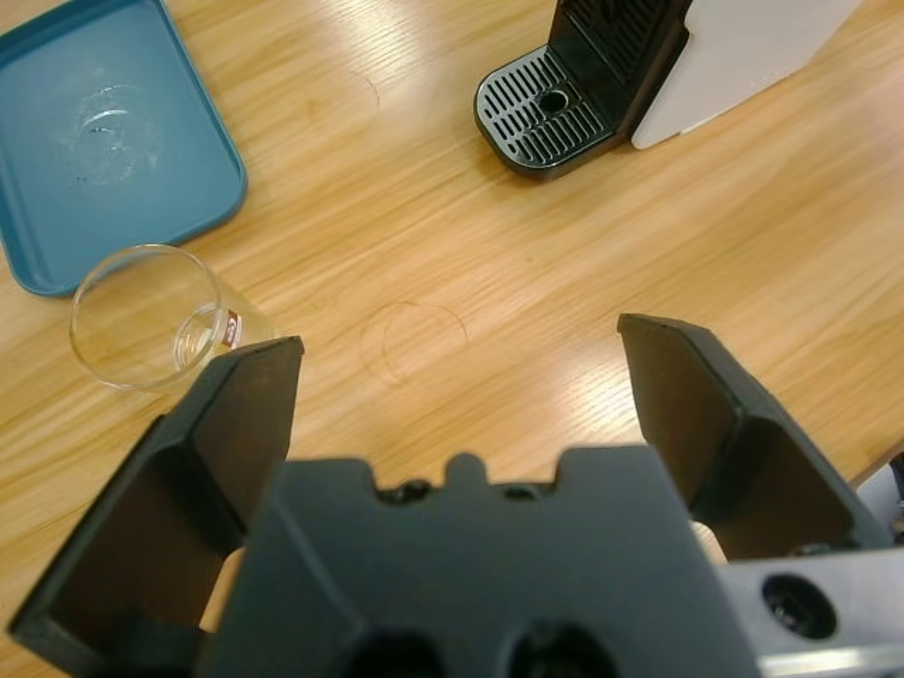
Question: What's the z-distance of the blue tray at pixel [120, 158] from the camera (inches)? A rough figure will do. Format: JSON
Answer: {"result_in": 12}

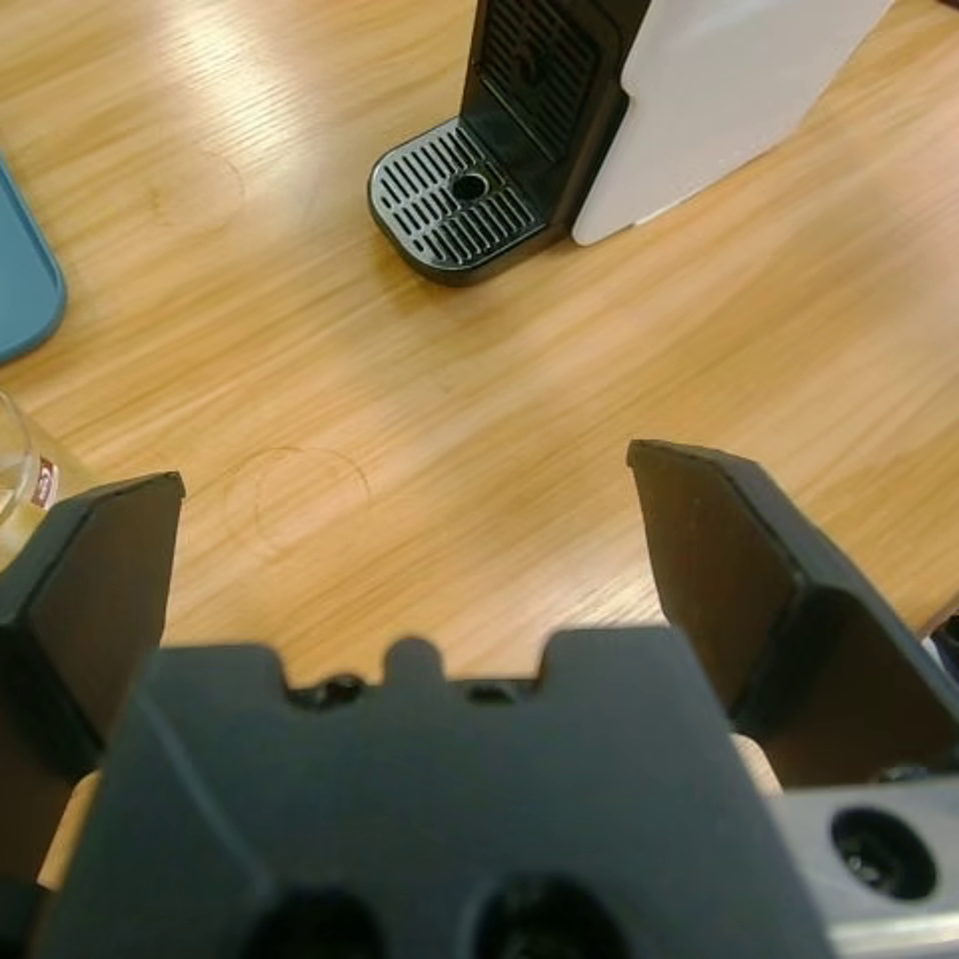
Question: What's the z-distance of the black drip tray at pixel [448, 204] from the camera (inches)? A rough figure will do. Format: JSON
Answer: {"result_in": 13}

